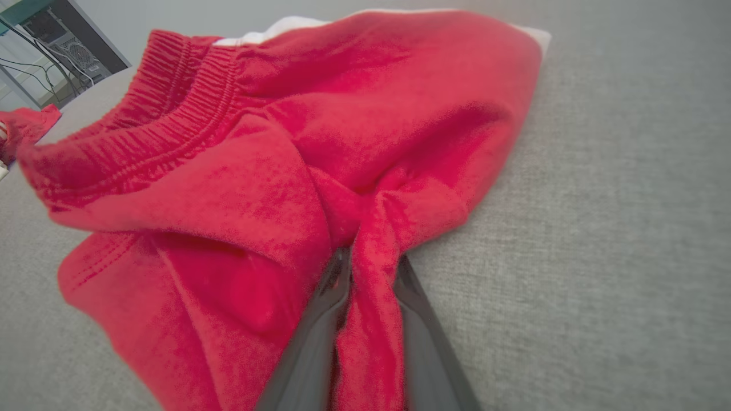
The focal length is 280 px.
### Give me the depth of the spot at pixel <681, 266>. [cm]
6.3 cm or so.

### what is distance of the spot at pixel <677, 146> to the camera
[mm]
Estimated at 77 mm.

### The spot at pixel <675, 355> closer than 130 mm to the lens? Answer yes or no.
yes

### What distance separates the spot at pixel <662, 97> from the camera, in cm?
8.6 cm.

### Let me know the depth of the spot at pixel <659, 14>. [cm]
The camera is 10.3 cm from the spot at pixel <659, 14>.

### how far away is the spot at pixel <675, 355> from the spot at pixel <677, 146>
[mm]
approx 60 mm

